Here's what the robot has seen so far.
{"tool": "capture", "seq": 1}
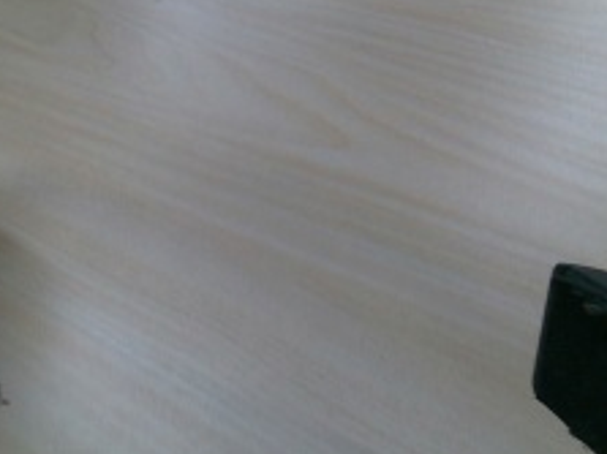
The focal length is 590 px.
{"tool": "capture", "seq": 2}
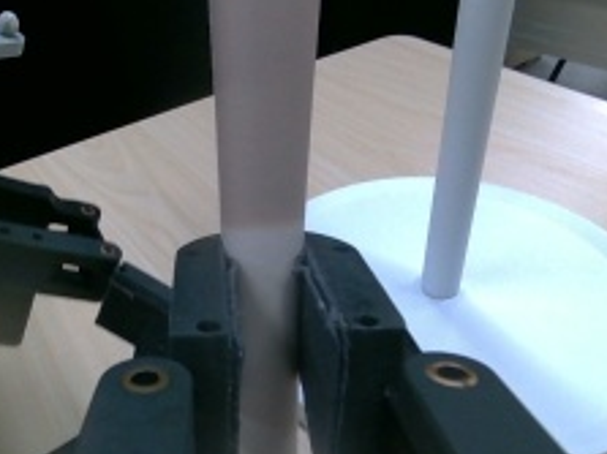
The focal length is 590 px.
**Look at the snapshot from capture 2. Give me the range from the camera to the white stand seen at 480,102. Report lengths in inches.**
About 9.9 inches

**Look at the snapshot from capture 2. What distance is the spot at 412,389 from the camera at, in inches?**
About 2.7 inches

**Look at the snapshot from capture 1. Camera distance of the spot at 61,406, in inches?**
About 5.4 inches

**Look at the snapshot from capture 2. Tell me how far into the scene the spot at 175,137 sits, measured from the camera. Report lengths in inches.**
About 19.3 inches

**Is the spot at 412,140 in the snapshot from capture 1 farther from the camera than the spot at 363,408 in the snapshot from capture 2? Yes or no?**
Yes

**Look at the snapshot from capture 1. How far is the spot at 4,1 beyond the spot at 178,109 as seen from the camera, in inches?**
About 1.4 inches

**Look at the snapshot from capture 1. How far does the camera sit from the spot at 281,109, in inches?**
About 8.3 inches

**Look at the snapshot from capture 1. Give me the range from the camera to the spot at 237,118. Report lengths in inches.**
About 8.1 inches

